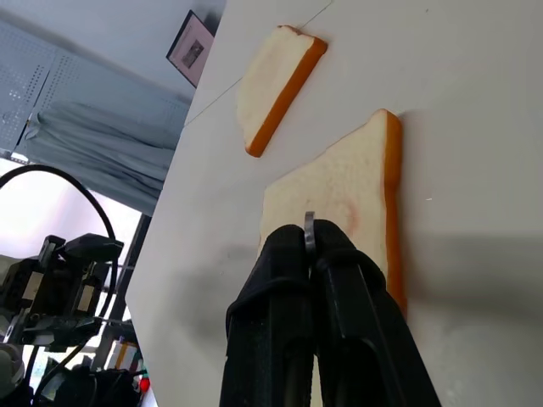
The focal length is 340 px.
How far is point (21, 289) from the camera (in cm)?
24.3
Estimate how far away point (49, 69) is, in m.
1.42
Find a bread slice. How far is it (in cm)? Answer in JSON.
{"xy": [277, 72], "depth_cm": 31.1}
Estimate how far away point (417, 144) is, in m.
0.15
